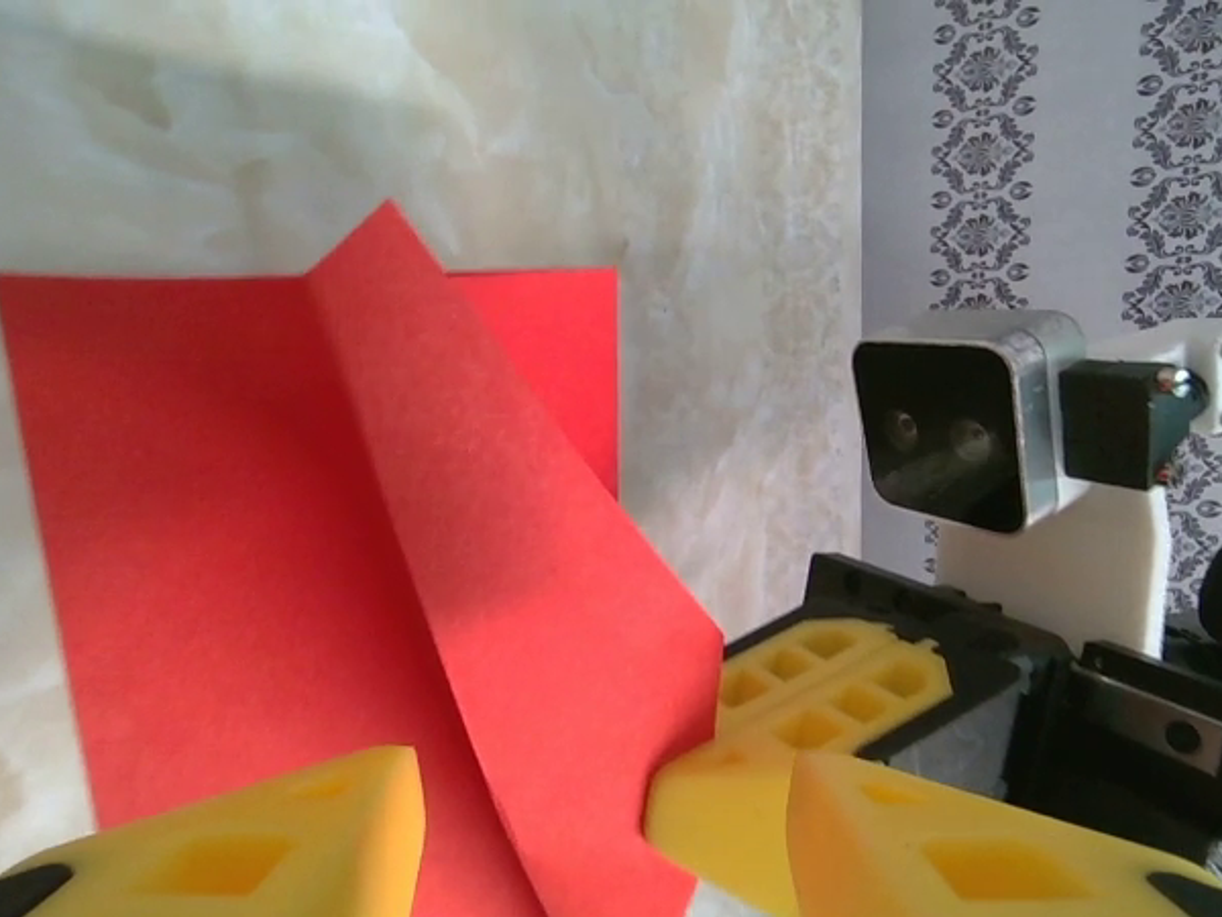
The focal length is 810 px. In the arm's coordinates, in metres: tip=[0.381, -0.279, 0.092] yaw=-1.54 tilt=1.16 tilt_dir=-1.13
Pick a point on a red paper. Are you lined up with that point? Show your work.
Red paper: pixel (249, 447)
Spot straight below the gripper: (188, 695)
Error right in the image ~ 0.012 m
Error up in the image ~ 0.039 m
Image right, in the arm's axes = (cos(yaw), sin(yaw)) = (cos(-1.54), sin(-1.54)) = (0.031, -1.000)
Image up, in the arm's axes = (-sin(yaw), cos(yaw)) = (1.000, 0.031)
Move = error right * image right + error up * image up = 0.012 * (0.031, -1.000) + 0.039 * (1.000, 0.031) = (0.039, -0.011) m
Goal = tip + move = (0.381, -0.279) + (0.039, -0.011) = (0.420, -0.290) m
Distance to move = sqrt(0.039**2 + (-0.011)**2) = 0.041 m
Lined up (within 0.02 m)? 0.041 >= 0.02, so no
